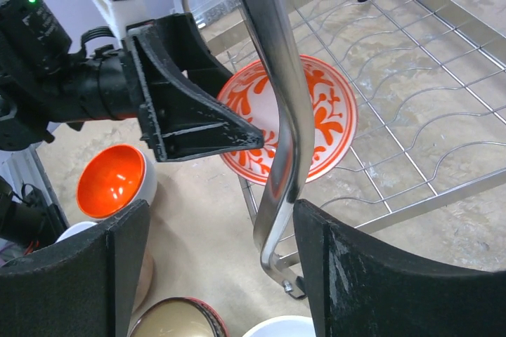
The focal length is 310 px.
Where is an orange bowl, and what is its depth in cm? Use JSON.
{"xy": [112, 178], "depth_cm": 46.1}
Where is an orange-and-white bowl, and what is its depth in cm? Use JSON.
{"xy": [246, 95], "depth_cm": 25.1}
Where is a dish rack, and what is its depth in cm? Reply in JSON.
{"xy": [424, 60], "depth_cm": 38.7}
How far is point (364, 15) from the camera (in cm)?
46.8
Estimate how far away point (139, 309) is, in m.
0.39
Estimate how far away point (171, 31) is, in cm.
27.1
